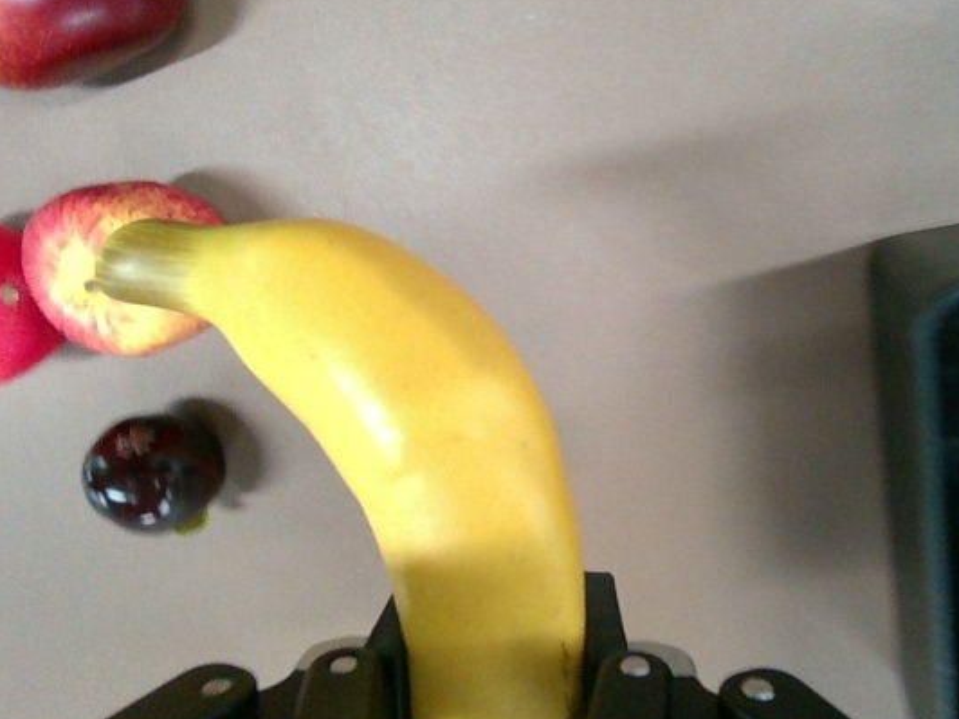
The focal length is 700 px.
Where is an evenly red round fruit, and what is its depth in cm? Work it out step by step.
Pixel: (9, 334)
Opposite edges: (15, 231), (15, 375)
Size in pixels = 375 - 231 = 144 px
True size ~ 6.6 cm
Distance from the camera = focal length * true size / size in pixels = 700 * 6.6 / 144 = 32.1 cm
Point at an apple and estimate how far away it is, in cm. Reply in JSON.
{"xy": [65, 231], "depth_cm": 26.3}
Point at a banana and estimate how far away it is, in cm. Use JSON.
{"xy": [410, 388], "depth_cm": 11.6}
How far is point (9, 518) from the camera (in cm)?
41.6
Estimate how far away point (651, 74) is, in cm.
26.0
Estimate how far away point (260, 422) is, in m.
0.353
